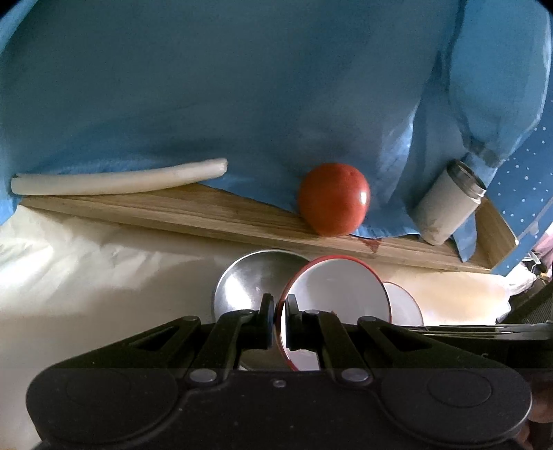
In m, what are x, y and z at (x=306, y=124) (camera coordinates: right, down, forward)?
(0.026, -0.106, 0.225)

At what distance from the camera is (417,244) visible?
305 mm

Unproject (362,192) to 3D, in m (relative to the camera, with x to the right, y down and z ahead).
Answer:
(0.076, -0.042, 0.227)

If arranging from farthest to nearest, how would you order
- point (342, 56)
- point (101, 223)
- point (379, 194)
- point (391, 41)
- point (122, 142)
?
point (379, 194) > point (101, 223) > point (122, 142) > point (342, 56) > point (391, 41)

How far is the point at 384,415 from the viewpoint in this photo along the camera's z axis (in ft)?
0.138

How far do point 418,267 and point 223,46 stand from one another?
342 millimetres

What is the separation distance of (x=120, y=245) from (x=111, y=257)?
0.018 metres

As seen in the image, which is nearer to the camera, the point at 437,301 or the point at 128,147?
the point at 128,147

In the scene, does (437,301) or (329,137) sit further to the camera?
(437,301)

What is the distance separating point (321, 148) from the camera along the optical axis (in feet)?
0.799

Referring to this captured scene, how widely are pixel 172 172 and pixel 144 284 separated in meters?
0.112

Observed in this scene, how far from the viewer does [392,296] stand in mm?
287

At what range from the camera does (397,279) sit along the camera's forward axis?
12.72 inches

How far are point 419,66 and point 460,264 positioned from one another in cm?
28.8

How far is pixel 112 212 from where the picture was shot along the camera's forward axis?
201 mm

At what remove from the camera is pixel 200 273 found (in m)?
0.257

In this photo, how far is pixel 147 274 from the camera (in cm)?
23.8

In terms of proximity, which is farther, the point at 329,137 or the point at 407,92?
the point at 329,137

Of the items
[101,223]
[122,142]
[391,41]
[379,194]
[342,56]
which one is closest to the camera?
[391,41]

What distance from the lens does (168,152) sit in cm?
23.7

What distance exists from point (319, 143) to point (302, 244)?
0.100 m

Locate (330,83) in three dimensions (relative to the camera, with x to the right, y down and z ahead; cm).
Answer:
(4.3, -12.9, 18.7)

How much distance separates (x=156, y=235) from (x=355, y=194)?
20.9cm
